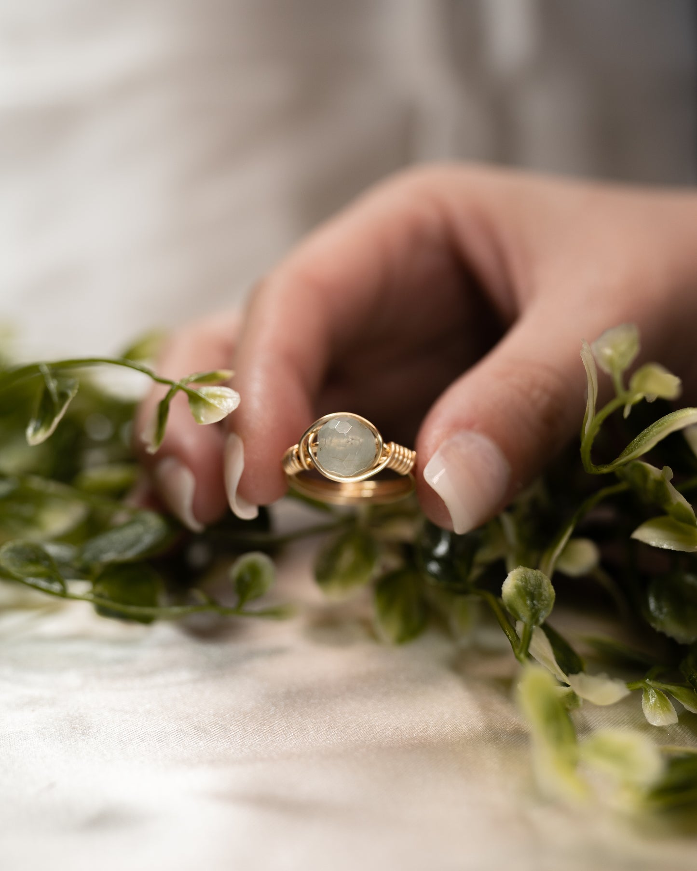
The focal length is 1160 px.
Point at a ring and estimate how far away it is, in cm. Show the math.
Pixel: (348, 462)
Endpoints: (284, 454), (413, 476)
Apparent size = √((413 - 284)² + (476 - 454)²) = 131 px
Actual size ≈ 2.0 cm
Distance = focal length · actual size / apparent size = 1160 · 2.0 / 131 = 17.7 cm
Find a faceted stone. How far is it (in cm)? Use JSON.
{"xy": [345, 447], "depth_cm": 17.1}
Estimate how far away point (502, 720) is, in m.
0.171
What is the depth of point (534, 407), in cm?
18.4
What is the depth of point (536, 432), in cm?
18.4
